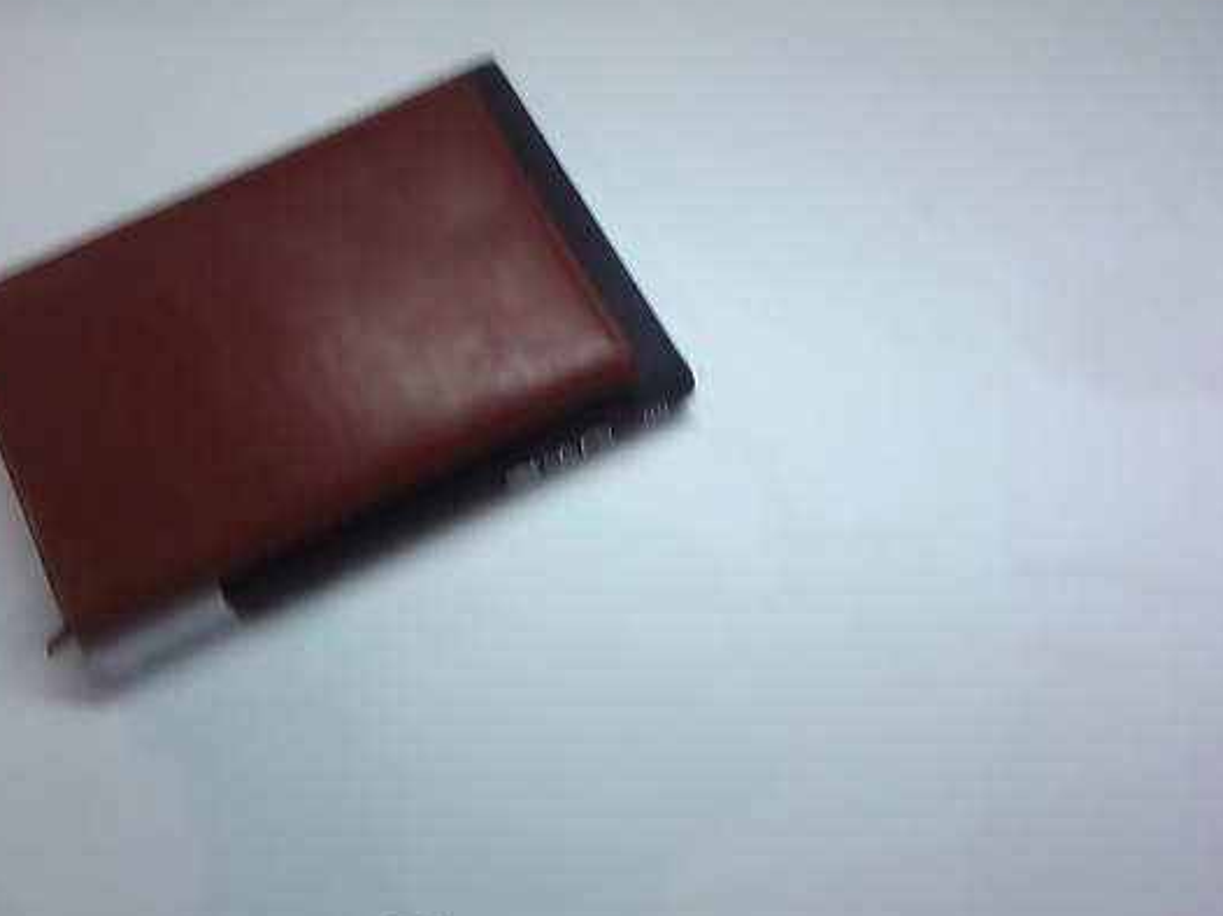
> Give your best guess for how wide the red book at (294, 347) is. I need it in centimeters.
around 15.6 cm
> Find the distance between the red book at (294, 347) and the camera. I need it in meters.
around 0.392 m
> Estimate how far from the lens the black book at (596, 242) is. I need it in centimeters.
around 42.1 cm
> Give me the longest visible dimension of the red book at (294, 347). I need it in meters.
around 0.242 m
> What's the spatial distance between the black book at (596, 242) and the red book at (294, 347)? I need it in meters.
around 0.127 m
